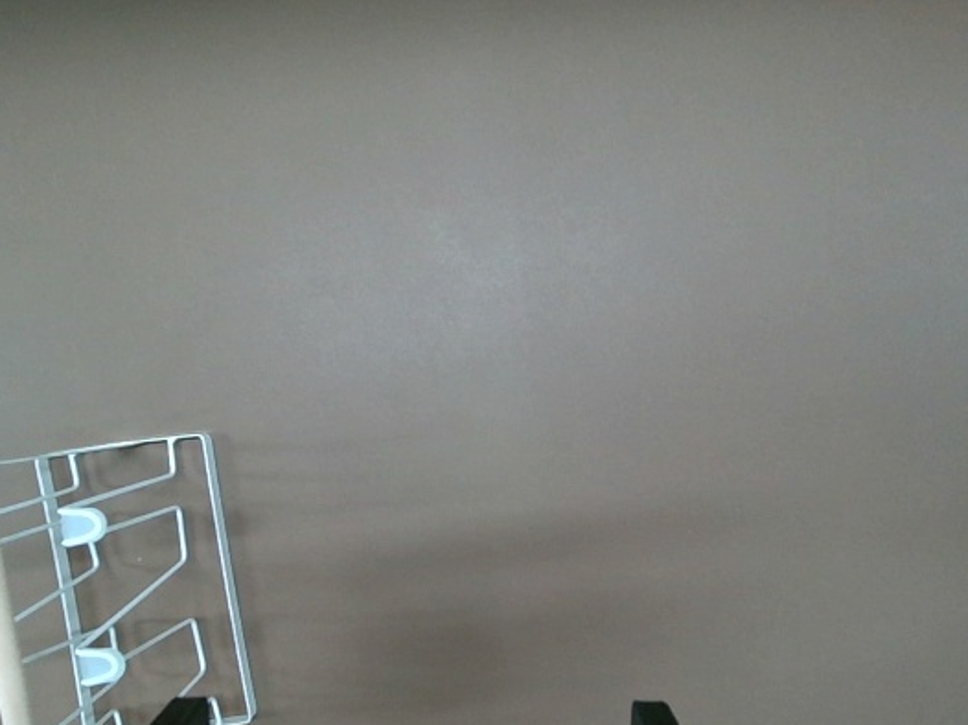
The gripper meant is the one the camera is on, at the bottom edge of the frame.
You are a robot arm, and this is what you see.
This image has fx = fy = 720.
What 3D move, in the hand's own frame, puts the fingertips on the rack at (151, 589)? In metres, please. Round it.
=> Left by 0.23 metres, then down by 0.08 metres, then forward by 0.37 metres.
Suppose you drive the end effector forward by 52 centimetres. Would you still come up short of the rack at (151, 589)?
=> No.
